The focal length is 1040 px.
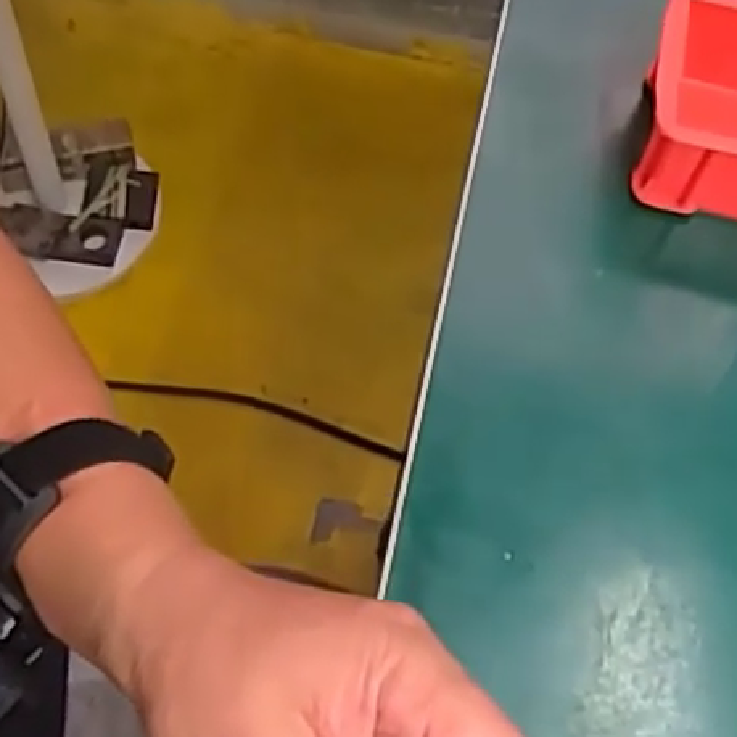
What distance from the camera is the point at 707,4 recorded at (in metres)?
0.467

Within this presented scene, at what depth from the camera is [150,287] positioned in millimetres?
1513

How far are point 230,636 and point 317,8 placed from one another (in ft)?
4.915

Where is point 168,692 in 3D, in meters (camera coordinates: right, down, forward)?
(-0.055, 0.087, 0.296)

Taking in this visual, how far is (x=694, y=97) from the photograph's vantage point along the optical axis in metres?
0.514

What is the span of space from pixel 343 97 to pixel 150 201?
1.219 feet

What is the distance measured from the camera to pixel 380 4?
63.43 inches

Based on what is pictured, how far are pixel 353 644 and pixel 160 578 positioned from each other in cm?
6.4

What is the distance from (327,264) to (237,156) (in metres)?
0.246

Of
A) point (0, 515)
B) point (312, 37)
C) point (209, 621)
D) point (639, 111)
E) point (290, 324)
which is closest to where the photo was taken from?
point (209, 621)

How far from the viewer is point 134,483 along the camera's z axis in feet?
1.133

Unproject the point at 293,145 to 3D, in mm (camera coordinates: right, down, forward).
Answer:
(-120, -356, 1622)

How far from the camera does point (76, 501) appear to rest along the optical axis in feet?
1.099

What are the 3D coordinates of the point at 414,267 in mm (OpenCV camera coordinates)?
(66, -149, 1504)

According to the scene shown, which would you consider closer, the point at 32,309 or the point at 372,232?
the point at 32,309

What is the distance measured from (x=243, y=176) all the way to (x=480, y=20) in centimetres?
44.6

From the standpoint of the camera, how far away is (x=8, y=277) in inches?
15.05

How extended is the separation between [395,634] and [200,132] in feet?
4.711

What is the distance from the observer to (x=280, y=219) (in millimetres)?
1568

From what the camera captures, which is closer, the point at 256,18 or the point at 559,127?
the point at 559,127

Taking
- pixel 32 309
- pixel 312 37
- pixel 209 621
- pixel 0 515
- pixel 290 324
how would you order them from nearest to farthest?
pixel 209 621 < pixel 0 515 < pixel 32 309 < pixel 290 324 < pixel 312 37

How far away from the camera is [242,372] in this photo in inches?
57.72

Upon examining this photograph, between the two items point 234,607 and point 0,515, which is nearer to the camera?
point 234,607
